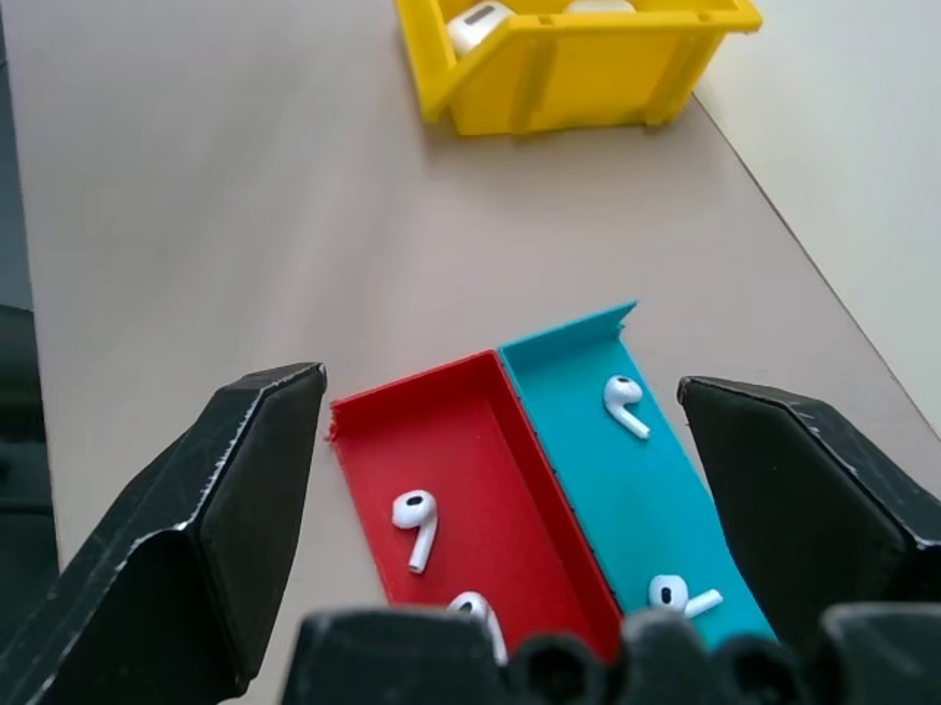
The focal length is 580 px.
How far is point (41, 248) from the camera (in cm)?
28.1
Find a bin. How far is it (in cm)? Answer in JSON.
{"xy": [574, 60], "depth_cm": 30.1}
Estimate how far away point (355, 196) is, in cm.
31.6
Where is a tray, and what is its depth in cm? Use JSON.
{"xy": [443, 432], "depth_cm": 26.3}
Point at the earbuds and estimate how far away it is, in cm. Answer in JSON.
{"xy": [415, 520], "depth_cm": 23.7}
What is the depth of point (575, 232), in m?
0.324
